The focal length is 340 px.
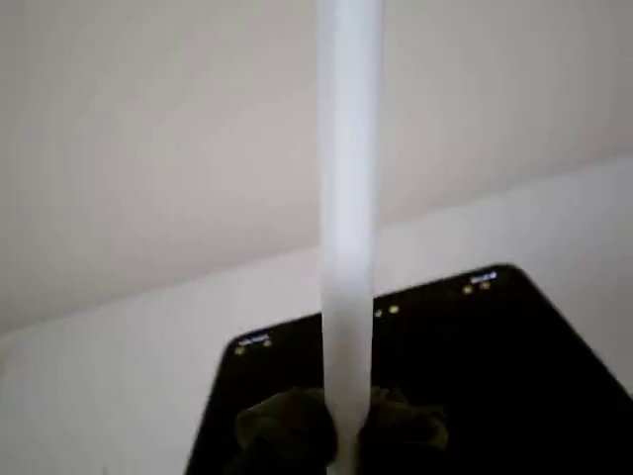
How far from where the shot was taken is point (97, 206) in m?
0.417

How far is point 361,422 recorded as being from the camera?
0.281ft

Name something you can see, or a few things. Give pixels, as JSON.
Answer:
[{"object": "pencil", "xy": [350, 217]}]

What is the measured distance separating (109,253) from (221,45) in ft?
0.948

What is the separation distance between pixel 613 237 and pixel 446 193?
0.514 ft

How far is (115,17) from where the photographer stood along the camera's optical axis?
322mm

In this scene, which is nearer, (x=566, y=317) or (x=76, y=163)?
(x=566, y=317)

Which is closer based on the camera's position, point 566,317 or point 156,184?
point 566,317

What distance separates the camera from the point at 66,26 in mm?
328

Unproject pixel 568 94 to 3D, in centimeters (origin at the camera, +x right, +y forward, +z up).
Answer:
(25.9, 31.5, 15.3)

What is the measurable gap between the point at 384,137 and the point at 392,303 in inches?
7.52

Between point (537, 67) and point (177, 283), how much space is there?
45.5 centimetres

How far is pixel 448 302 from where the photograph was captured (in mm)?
227

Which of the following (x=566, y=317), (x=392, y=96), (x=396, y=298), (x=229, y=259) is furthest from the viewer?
(x=229, y=259)

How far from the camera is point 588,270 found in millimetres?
211

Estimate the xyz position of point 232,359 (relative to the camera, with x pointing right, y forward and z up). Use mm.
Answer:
(-44, 270, -79)

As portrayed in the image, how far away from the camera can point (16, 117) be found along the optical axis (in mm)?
369

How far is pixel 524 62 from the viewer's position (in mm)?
306
